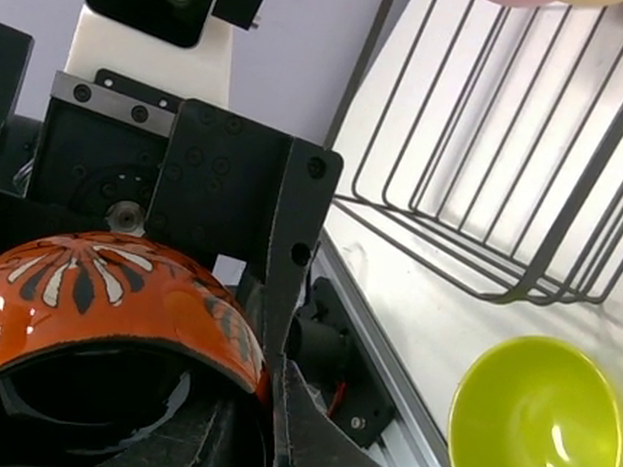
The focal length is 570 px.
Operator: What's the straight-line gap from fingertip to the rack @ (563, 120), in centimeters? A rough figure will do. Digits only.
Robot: 37
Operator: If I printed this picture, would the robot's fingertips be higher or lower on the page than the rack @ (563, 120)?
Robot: lower
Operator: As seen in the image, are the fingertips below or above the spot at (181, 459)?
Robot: above
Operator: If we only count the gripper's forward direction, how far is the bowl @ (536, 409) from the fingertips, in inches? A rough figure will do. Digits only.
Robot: 4
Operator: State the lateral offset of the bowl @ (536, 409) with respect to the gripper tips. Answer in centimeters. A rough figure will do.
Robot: 17 to the right
